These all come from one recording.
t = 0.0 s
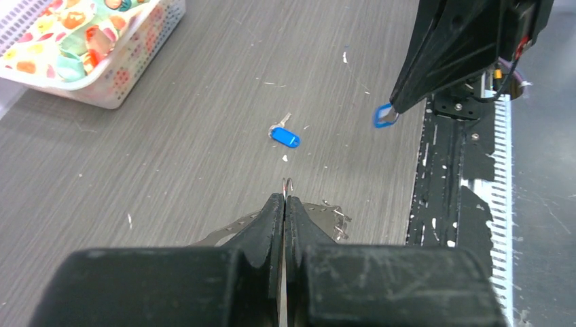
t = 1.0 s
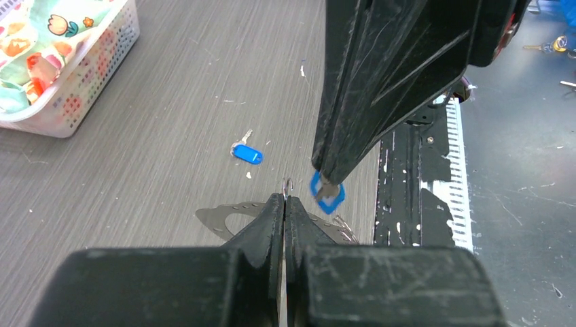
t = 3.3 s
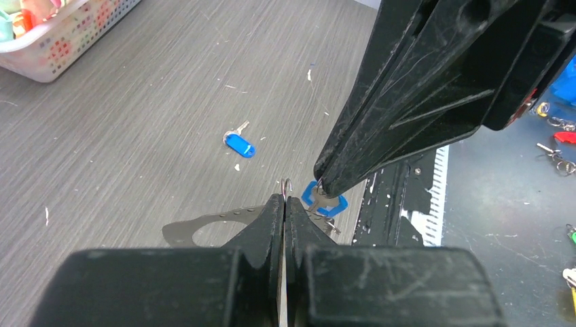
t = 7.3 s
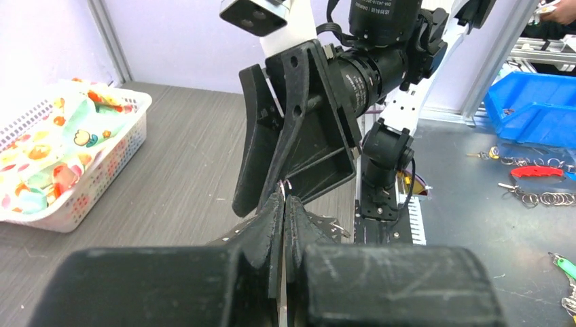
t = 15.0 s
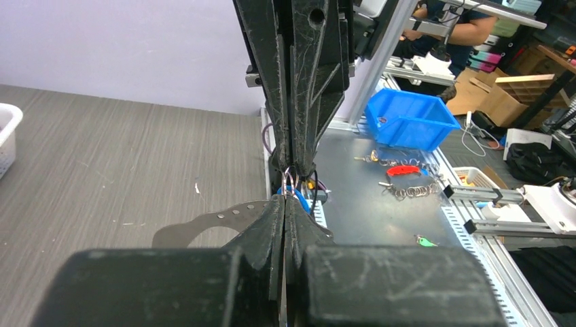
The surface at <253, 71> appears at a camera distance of 22.0 cm.
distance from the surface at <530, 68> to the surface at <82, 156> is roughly 481.9 cm
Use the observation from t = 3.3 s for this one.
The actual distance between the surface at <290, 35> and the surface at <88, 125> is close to 39.3 cm.
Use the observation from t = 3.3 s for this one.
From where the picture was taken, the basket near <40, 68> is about 40.2 cm away.
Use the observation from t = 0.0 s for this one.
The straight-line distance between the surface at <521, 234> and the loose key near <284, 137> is 34.6 cm.
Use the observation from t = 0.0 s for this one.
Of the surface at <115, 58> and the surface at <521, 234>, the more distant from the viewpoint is the surface at <115, 58>.
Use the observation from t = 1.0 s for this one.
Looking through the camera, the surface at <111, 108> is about 51.8 cm away.
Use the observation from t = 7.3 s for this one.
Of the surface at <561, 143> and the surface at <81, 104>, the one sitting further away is the surface at <561, 143>.
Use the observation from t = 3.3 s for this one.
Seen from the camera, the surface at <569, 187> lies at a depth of 52.5 cm.
